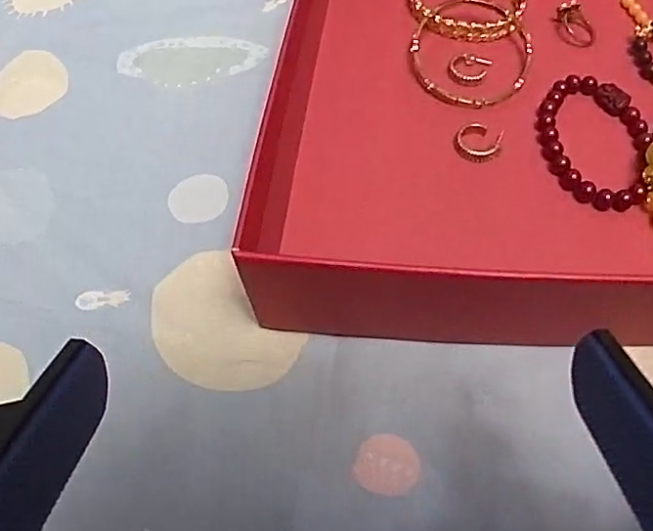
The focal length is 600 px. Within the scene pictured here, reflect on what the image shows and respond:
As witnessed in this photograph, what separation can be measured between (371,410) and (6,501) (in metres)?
0.124

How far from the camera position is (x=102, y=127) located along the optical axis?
0.247 metres

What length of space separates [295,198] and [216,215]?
30 millimetres

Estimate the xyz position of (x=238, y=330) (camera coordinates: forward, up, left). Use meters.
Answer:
(0.199, -0.022, 0.029)

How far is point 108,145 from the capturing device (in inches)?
9.52

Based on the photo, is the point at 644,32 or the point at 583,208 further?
the point at 644,32

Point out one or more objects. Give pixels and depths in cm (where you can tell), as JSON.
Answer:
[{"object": "dark red bead bracelet", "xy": [593, 146]}, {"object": "shallow red tray", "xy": [569, 302], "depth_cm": 16.1}, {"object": "ring", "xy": [575, 22]}]

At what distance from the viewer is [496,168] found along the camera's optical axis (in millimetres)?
225

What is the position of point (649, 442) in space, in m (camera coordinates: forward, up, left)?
(0.084, -0.030, -0.051)

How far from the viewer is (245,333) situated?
198 mm

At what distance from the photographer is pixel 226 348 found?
195 mm

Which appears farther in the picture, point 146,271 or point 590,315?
point 146,271

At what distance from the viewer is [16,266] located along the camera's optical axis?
0.213 m

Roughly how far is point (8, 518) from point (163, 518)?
0.101 metres

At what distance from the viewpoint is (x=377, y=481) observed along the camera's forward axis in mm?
172

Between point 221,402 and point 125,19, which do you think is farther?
point 125,19

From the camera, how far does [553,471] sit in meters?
0.169

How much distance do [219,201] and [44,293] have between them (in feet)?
0.249
